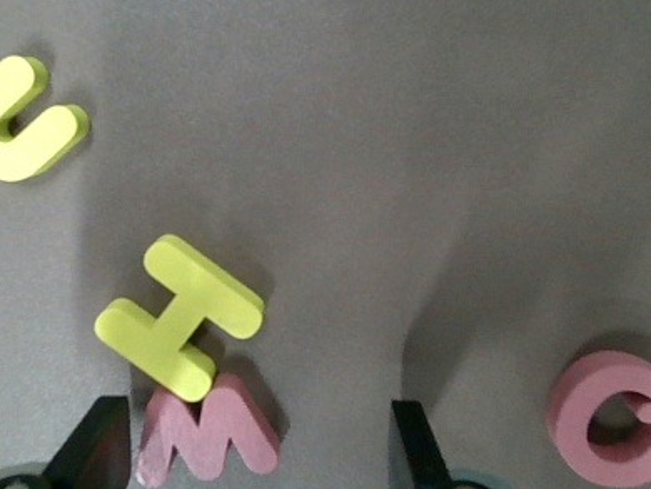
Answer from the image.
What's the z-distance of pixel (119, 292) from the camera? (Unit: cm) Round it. 16 cm
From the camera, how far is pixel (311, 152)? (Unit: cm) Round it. 15 cm
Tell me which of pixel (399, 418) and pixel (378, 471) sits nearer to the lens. pixel (399, 418)
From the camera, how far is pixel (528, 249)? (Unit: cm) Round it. 16 cm
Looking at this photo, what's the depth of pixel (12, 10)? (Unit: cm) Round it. 14 cm
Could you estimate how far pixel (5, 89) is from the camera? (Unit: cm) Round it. 14 cm
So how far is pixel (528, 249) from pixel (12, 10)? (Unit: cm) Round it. 13 cm
